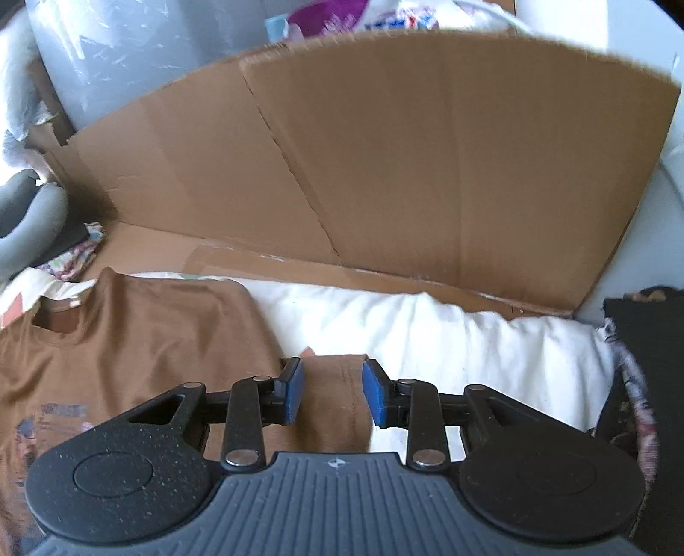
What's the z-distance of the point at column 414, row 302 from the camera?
approximately 26.4 cm
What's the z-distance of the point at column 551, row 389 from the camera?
approximately 18.1 cm
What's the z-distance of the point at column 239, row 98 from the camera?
approximately 20.6 cm
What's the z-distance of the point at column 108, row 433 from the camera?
approximately 5.2 cm
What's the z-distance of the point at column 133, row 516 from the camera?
approximately 3.3 cm
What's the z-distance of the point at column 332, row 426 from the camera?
approximately 21.2 cm
